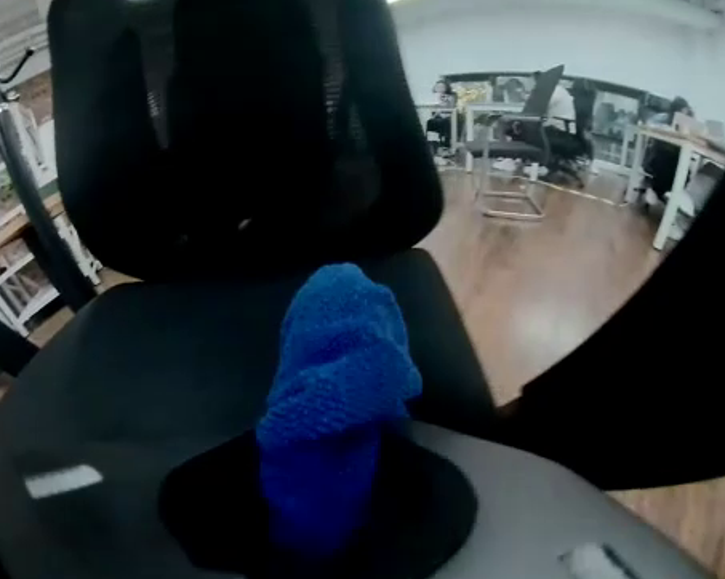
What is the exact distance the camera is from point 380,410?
0.080 metres

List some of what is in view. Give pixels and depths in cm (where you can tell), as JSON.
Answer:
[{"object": "seat", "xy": [160, 349]}, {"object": "cloth", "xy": [335, 362], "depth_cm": 8.4}]

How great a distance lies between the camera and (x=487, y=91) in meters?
2.095

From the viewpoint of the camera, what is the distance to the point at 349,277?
0.105 meters

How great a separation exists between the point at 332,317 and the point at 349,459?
52 mm

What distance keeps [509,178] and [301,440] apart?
10.087 ft

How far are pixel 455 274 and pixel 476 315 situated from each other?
0.279m

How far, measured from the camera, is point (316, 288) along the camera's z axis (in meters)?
0.101

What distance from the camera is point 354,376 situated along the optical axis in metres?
0.081

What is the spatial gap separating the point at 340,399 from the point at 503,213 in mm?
1894

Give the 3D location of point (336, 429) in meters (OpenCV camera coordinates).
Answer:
(-0.007, 0.045, 0.071)

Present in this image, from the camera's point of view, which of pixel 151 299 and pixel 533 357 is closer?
pixel 151 299

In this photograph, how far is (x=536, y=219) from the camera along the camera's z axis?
4.989ft

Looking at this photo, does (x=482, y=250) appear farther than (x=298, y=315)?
Yes

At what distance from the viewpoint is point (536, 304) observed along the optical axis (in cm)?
91.5

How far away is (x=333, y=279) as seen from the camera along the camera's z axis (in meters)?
0.103

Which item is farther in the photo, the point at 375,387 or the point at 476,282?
the point at 476,282

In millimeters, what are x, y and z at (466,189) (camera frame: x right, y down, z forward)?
(996, -929, 2154)
